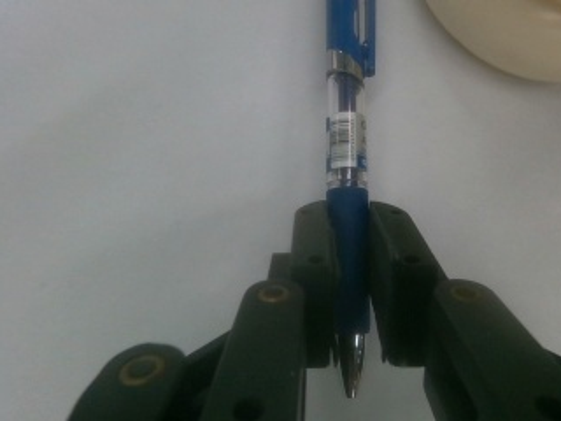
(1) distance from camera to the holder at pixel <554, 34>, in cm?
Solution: It's roughly 10.5 cm from the lens.
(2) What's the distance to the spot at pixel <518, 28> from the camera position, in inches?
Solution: Roughly 4.2 in from the viewpoint.
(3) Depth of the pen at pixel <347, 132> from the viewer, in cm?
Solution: Somewhere near 9.4 cm.
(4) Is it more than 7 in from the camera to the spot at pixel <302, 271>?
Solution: no
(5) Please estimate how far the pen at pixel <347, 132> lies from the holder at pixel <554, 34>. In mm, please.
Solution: 73 mm or so.
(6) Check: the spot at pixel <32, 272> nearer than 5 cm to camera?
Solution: no
